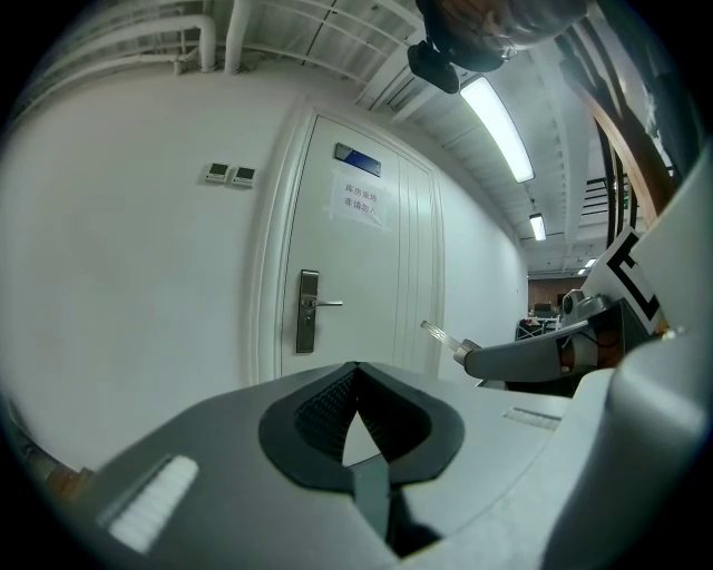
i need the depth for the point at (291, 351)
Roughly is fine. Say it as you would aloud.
fifty-nine centimetres

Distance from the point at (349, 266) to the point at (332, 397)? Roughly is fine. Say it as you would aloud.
sixty-six centimetres

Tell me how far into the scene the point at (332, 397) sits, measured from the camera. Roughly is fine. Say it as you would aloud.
seven centimetres

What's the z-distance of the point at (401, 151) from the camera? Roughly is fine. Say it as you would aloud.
ninety-two centimetres

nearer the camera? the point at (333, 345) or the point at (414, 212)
the point at (333, 345)

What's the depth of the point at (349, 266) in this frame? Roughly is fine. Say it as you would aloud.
seventy-two centimetres

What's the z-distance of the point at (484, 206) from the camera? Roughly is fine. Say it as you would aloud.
one hundred sixty-one centimetres

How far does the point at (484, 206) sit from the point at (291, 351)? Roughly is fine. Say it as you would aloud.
two hundred thirty-two centimetres

